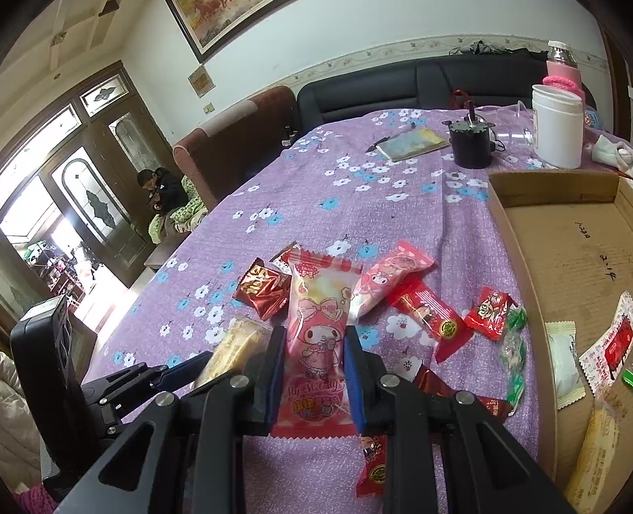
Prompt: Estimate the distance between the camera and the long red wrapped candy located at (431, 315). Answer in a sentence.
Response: The distance from the camera to the long red wrapped candy located at (431, 315) is 15.3 cm.

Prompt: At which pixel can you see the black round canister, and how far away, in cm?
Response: (471, 144), 25.3 cm

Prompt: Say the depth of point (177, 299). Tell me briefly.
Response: In camera coordinates, point (177, 299) has a depth of 31.1 cm.

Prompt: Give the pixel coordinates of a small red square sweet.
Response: (492, 313)

